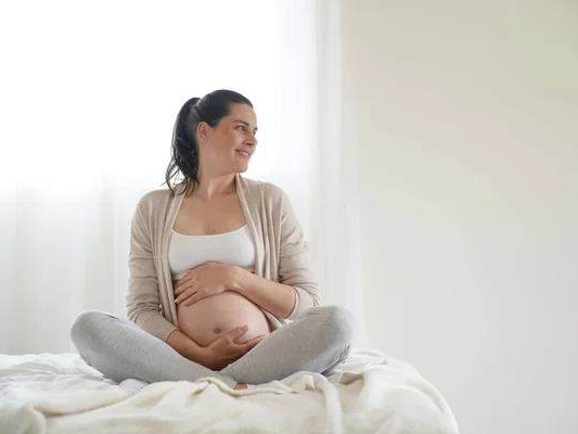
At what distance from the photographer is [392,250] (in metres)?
2.74

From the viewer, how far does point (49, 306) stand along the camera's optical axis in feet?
8.81

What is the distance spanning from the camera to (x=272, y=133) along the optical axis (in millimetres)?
2739

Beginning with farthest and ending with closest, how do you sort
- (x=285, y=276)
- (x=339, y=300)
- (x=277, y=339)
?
(x=339, y=300)
(x=285, y=276)
(x=277, y=339)

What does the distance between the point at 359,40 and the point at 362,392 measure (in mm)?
1869

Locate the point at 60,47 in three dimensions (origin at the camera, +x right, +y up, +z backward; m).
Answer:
(-0.93, 0.69, -2.72)

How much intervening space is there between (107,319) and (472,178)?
67.3 inches

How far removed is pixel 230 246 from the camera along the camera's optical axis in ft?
6.16

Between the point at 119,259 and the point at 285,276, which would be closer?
the point at 285,276

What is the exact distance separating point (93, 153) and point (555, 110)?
191cm

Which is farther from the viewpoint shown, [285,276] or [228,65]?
[228,65]

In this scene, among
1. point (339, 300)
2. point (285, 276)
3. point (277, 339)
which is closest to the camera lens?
point (277, 339)

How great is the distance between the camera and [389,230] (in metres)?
2.74

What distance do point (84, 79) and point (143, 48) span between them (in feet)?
0.90

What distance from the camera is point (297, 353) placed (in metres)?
1.48

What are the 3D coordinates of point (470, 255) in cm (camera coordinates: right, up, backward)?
(74, -16, -272)

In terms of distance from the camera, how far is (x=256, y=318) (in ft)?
5.90

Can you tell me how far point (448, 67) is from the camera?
278cm

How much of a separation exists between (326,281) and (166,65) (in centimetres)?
109

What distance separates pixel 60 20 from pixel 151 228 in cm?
126

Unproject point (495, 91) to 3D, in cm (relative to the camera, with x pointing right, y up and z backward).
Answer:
(86, 52, -278)

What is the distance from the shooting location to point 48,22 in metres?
2.73

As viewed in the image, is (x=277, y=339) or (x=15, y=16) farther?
(x=15, y=16)
